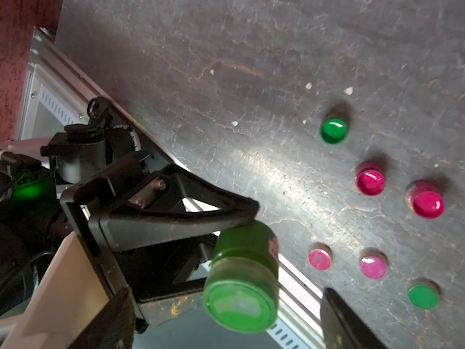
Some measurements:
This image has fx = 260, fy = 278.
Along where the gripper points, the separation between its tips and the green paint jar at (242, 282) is 0.011 meters.
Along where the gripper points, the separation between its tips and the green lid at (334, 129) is 0.227 meters.
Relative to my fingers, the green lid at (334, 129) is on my right.
